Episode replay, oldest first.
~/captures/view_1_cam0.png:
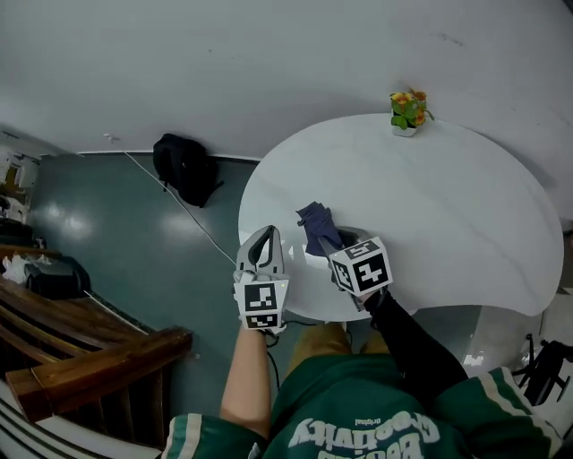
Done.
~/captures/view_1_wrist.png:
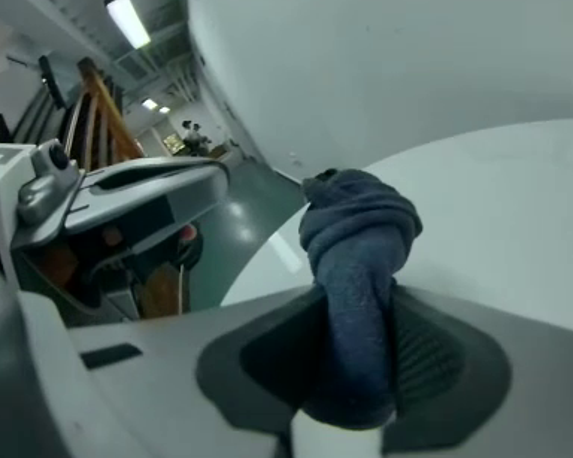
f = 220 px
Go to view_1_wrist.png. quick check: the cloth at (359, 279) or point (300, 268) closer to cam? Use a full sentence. From the camera's viewpoint, the closer of the cloth at (359, 279) and point (300, 268) is the cloth at (359, 279).
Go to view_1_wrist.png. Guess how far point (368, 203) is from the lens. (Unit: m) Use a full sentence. The distance between the lens and point (368, 203) is 0.110 m.
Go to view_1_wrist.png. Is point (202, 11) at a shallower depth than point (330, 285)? no
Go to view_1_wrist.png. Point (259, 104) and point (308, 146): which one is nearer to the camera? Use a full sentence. Of the two, point (259, 104) and point (308, 146), the one nearest the camera is point (308, 146).
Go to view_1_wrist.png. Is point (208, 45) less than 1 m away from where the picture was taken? no
